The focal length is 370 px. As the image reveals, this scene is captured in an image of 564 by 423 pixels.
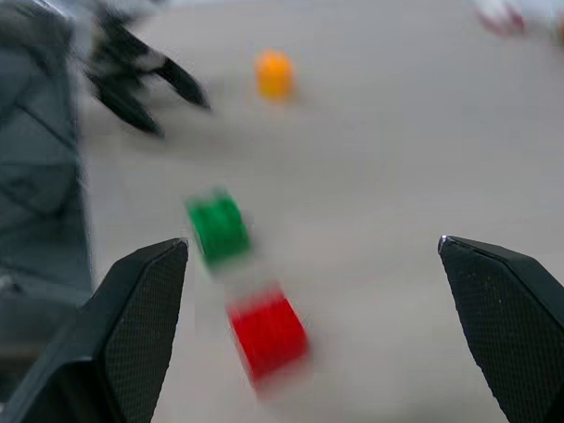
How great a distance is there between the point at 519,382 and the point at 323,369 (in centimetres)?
13.9

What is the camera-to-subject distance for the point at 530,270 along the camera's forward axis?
73 millimetres

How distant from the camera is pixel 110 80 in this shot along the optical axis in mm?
324

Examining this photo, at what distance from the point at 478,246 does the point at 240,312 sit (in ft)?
0.427

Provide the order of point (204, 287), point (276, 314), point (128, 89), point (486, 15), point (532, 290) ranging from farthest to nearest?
point (486, 15) → point (128, 89) → point (204, 287) → point (276, 314) → point (532, 290)

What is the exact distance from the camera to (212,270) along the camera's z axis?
24.8 cm

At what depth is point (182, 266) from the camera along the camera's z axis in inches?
3.69

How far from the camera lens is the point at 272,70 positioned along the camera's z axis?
40.4cm

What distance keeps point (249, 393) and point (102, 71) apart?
28.9 cm

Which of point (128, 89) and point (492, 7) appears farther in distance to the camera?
point (492, 7)

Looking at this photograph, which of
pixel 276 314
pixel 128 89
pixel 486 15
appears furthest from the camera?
pixel 486 15

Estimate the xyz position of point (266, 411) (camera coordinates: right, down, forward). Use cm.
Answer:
(-0.8, 10.0, 18.2)

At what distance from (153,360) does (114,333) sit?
0.018 meters

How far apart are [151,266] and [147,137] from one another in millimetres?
325

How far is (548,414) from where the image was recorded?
0.063 metres

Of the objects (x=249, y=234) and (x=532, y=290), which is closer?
(x=532, y=290)

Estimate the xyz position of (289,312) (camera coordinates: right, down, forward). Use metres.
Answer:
(0.004, 0.052, 0.187)

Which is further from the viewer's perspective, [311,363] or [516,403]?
[311,363]

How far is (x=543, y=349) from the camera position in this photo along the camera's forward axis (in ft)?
0.208

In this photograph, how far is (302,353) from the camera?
7.42 inches

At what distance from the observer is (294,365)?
19.3cm

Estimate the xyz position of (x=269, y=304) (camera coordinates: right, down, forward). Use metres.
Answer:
(-0.007, 0.049, 0.191)
